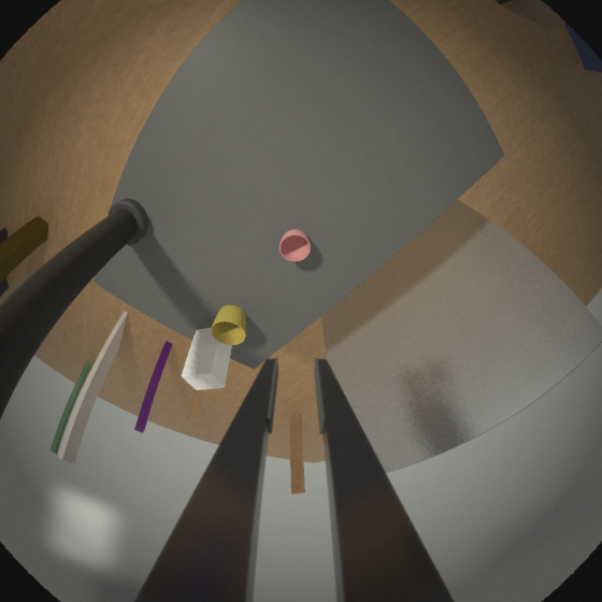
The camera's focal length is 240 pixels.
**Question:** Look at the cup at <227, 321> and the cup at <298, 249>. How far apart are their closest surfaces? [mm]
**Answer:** 169

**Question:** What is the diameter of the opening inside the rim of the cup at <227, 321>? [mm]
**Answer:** 72

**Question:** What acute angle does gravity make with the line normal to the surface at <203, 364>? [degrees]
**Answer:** 90

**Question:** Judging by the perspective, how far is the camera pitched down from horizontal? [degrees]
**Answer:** 50

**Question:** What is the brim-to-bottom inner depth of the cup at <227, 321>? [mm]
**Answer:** 52

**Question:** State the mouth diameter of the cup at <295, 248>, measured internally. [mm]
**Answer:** 48

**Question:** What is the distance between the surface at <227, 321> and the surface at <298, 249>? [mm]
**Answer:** 242

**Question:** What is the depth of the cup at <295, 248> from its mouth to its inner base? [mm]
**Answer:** 33

